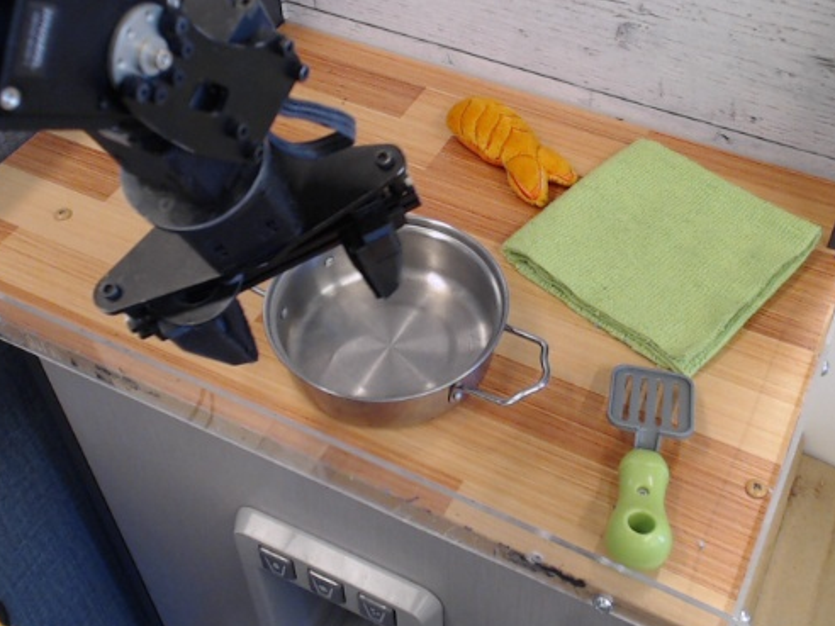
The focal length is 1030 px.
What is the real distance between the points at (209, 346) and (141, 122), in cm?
11.8
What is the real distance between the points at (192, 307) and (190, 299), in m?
0.003
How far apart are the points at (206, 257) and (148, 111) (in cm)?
9.0
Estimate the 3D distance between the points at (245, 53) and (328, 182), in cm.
8.1
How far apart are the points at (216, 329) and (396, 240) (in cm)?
6.4
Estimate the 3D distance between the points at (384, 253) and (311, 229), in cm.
3.3
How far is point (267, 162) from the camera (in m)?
0.271
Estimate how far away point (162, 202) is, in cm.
26.7
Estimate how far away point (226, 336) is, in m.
0.335
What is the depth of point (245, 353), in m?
0.355
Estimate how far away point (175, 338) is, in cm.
32.1
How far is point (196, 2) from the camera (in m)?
0.248
